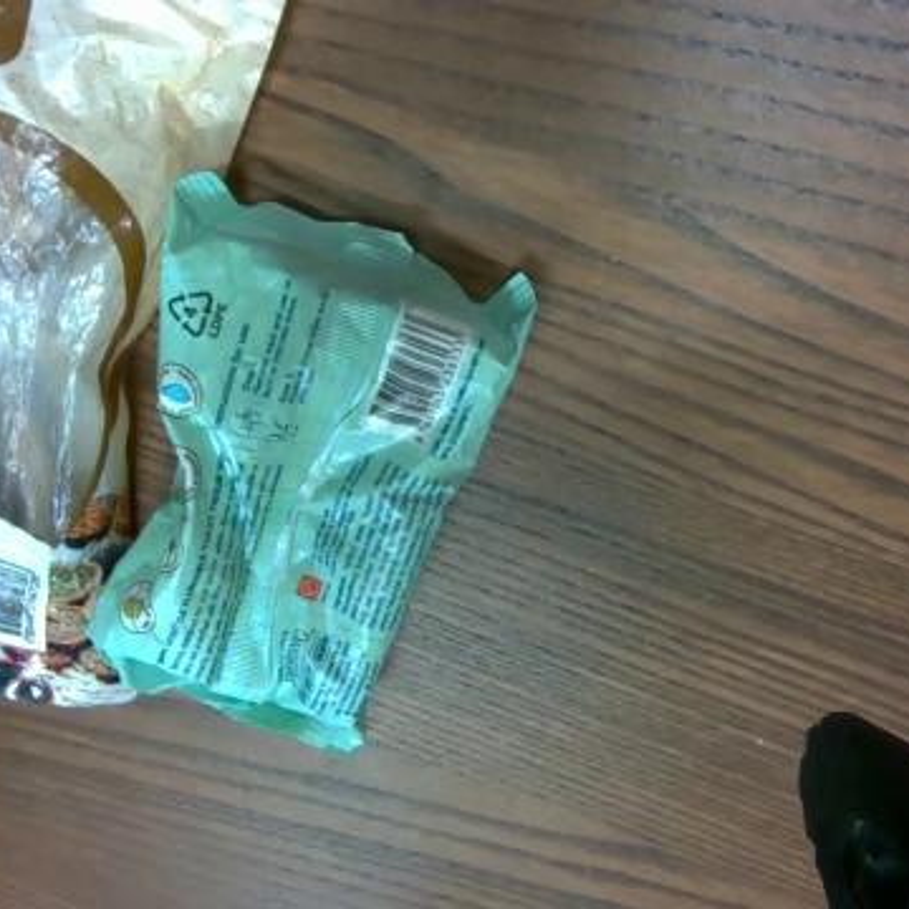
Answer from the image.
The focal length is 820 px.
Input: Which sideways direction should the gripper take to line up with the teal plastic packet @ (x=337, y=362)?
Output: left
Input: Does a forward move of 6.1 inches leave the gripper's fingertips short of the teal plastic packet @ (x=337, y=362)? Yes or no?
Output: No
